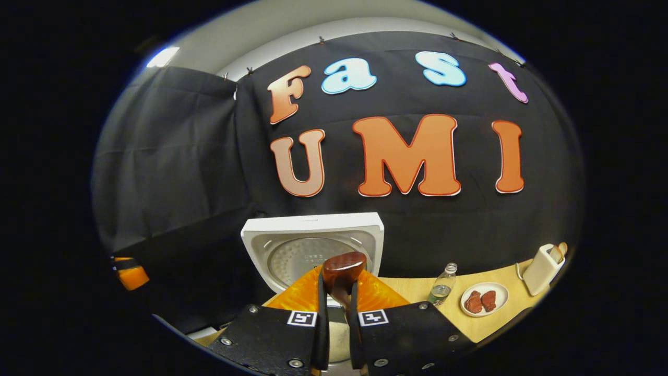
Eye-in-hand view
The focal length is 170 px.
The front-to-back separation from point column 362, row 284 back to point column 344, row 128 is 468 mm.
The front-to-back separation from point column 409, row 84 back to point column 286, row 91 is 211 mm.
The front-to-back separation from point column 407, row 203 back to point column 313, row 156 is 118 mm.
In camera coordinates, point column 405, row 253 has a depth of 551 mm.
